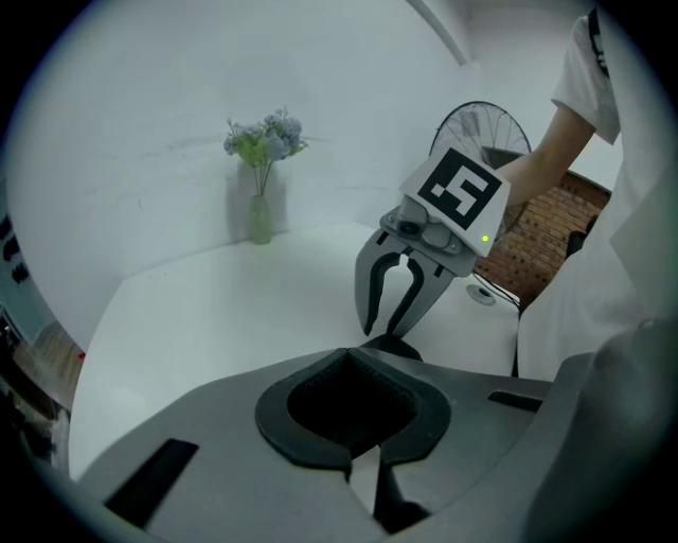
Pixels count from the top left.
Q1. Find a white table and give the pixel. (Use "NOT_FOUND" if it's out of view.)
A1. (213, 319)

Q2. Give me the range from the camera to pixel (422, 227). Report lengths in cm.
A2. Somewhere near 12.8 centimeters.

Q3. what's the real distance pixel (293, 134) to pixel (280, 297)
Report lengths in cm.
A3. It's about 32.5 centimeters.

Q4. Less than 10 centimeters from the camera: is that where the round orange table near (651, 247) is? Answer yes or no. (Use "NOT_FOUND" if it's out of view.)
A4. NOT_FOUND

